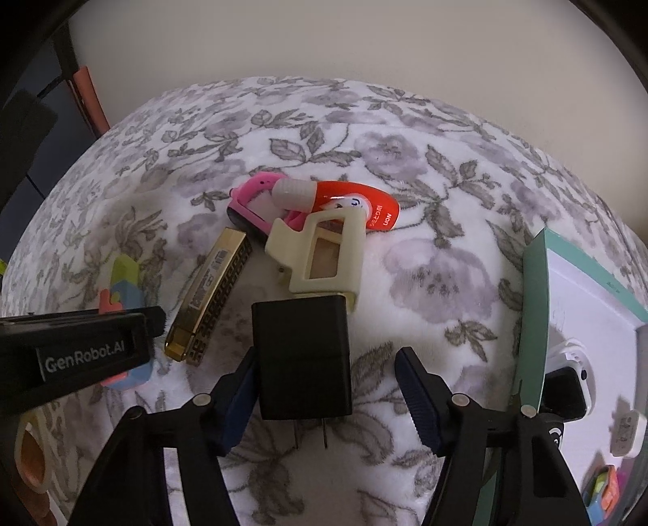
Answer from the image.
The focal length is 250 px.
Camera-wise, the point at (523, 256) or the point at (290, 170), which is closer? point at (523, 256)
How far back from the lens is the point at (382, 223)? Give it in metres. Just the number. 0.148
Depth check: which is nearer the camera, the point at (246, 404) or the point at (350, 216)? point at (246, 404)
